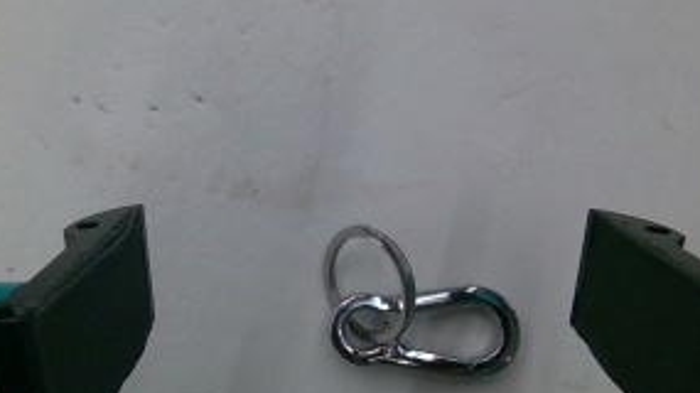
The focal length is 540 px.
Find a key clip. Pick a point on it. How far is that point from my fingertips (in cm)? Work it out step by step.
Where the fingertips would meet: at (355, 244), depth ≈ 11.4 cm
Key clip: at (386, 313), depth ≈ 14.1 cm
Forward = object depth − fingertip depth = 14.1 − 11.4 = 2.7 cm
Right of the fingertips ≈ 1.1 cm
Down from the fingertips ≈ 2.0 cm
Total distance = √(forward² + right² + down²) = √(2.7² + 1.1² + 2.0²) = 3.5 cm
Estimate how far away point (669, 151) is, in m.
0.146
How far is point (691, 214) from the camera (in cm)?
14.3
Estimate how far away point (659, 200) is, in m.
0.144
